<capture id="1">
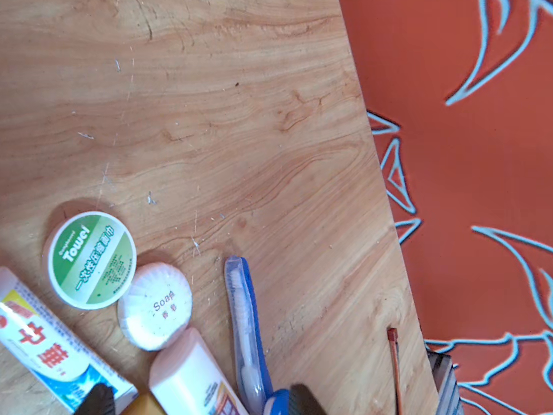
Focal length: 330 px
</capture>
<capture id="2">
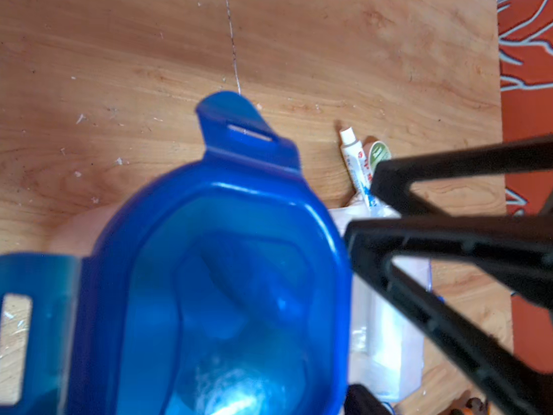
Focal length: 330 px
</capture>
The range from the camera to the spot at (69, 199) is 7 inches.
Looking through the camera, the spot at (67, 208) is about 7 inches away.
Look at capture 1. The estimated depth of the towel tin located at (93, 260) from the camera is 6 inches.
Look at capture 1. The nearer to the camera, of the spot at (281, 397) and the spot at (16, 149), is the spot at (16, 149).
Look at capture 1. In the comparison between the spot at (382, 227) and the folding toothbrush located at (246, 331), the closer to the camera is the folding toothbrush located at (246, 331).
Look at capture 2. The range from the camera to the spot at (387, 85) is 16 inches.
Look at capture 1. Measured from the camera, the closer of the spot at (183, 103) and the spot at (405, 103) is the spot at (183, 103).
